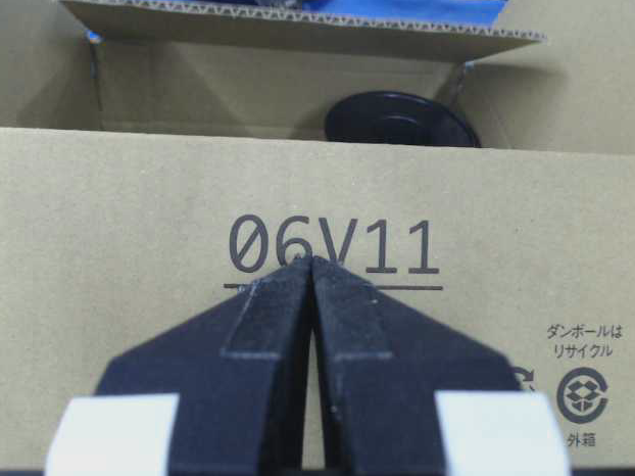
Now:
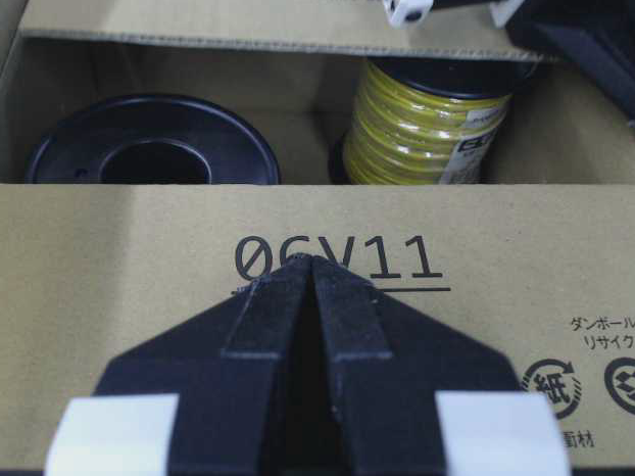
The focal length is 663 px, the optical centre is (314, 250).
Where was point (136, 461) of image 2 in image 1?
on the gripper
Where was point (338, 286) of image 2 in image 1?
on the gripper
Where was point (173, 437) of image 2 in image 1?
on the gripper
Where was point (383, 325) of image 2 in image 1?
on the gripper
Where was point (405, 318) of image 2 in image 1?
on the gripper
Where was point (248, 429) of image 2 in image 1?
on the gripper
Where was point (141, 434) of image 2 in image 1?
on the gripper
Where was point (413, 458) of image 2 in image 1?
on the gripper
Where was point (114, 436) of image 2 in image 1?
on the gripper
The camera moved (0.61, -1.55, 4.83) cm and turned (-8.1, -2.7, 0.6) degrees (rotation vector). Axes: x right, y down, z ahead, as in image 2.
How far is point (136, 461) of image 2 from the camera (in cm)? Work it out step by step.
In image 1: it moves with the camera, so can't triangulate
Depth ~ 7.7 cm
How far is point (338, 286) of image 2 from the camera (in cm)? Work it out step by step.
In image 1: it moves with the camera, so can't triangulate
Depth ~ 13.2 cm
